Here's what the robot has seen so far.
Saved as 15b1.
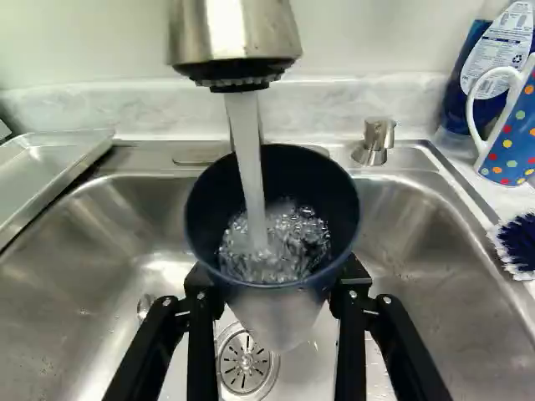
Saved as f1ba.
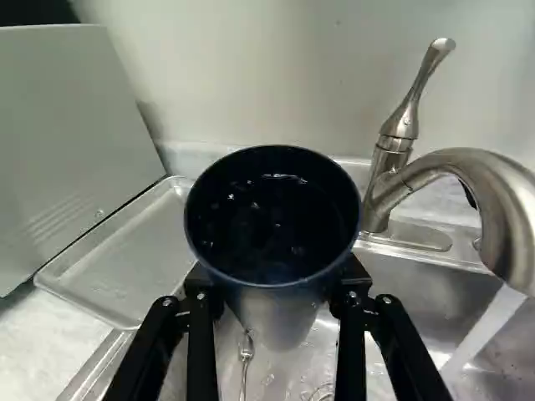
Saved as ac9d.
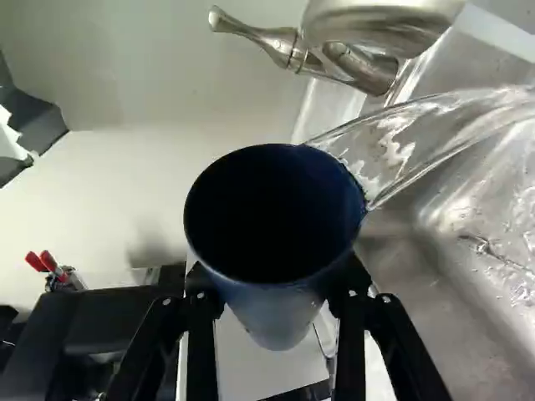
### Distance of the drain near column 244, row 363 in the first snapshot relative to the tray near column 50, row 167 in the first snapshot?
Roughly 46.3 cm

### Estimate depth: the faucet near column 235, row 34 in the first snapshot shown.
Roughly 5.8 cm

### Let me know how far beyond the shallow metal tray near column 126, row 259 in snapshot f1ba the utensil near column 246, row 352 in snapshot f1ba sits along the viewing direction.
Roughly 5.9 cm

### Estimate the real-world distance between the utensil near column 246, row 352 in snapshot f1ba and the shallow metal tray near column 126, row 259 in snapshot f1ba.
Roughly 28.7 cm

